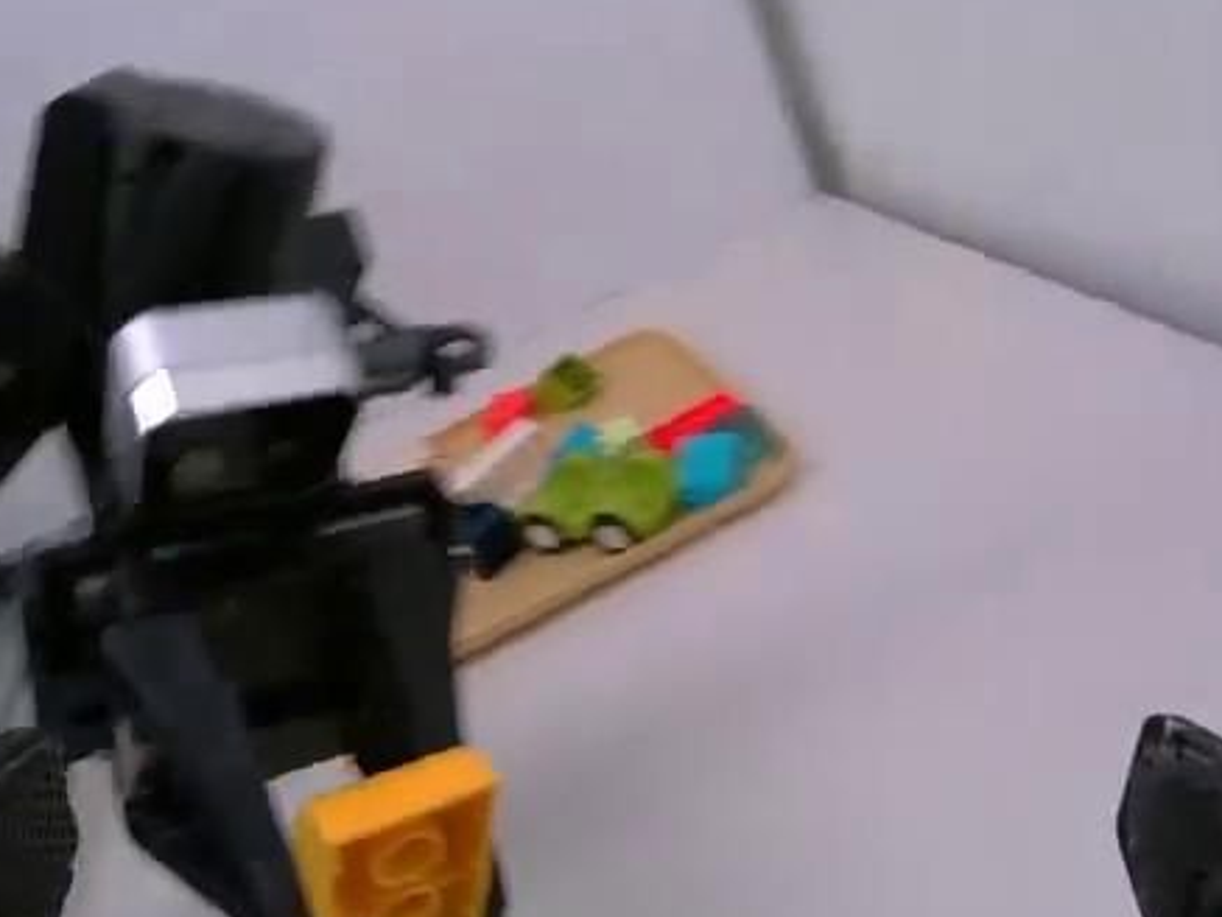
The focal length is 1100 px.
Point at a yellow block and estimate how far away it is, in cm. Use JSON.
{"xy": [392, 851], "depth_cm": 18.3}
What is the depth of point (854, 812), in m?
0.40
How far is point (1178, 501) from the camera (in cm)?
47.2
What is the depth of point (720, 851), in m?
0.41
